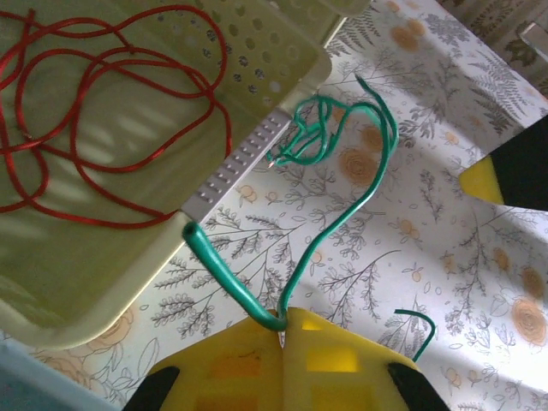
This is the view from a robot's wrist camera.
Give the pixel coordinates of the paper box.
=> This photo doesn't show any paper box.
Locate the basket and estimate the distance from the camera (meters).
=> (274,51), 0.223 metres
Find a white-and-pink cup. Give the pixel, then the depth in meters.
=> I can't find the white-and-pink cup in this picture.
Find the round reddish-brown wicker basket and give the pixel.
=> I don't see the round reddish-brown wicker basket anywhere in the frame.
